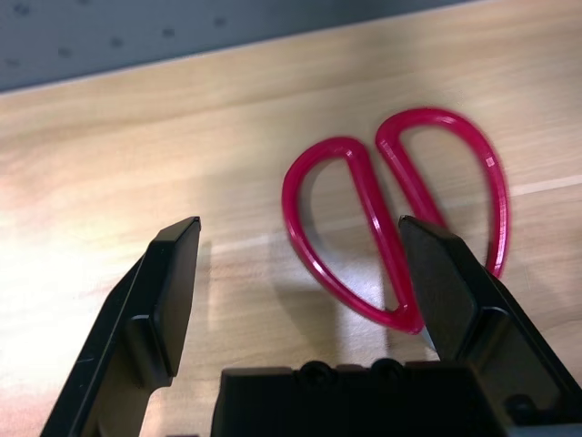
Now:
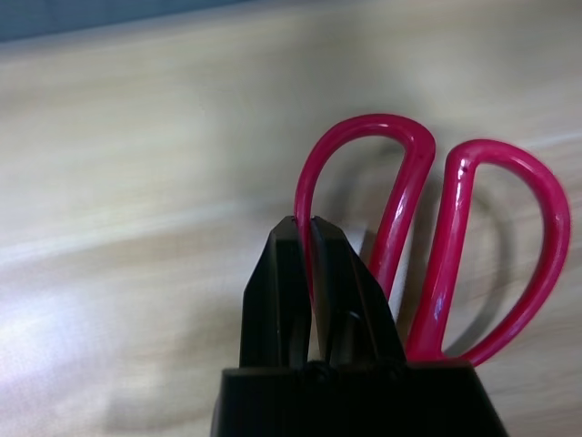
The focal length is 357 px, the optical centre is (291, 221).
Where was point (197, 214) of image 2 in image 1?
[244, 244]
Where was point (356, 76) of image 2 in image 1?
[401, 106]
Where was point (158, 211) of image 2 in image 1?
[207, 240]
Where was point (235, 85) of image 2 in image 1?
[280, 115]
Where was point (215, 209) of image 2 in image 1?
[261, 240]
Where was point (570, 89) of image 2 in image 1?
out of view
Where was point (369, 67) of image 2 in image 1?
[415, 97]
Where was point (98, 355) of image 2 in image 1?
hidden
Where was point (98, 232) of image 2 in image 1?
hidden
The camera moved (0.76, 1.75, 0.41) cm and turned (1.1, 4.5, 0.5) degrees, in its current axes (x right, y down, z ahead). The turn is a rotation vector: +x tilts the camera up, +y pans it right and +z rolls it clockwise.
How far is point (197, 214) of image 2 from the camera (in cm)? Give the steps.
Same point in image 1: (244, 244)
Lens distortion: small
Corrected for the turn = (244, 244) rotated by (-1.1, -4.5, -0.5) degrees = (215, 252)
Disparity in y = 252 - 214 = 38 px
Pixels from centre = 252 - 221 = 31 px
Depth = (focal length × move down - pixels from centre × move ahead) / disparity = (357 × 1.75 - 31 × 0.41) / 38 = (624.75 - 12.71) / 38 = 612.04 / 38 = 16.1 cm
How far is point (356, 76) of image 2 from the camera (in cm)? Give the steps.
Same point in image 1: (401, 106)
Lens distortion: small
Corrected for the turn = (401, 106) rotated by (-1.1, -4.5, -0.5) degrees = (369, 115)
Disparity in y = 115 - 76 = 39 px
Pixels from centre = 115 - 221 = -106 px
Depth = (focal length × move down - pixels from centre × move ahead) / disparity = (357 × 1.75 - (-106) × 0.41) / 39 = (624.75 - (-43.46)) / 39 = 668.21 / 39 = 17.1 cm
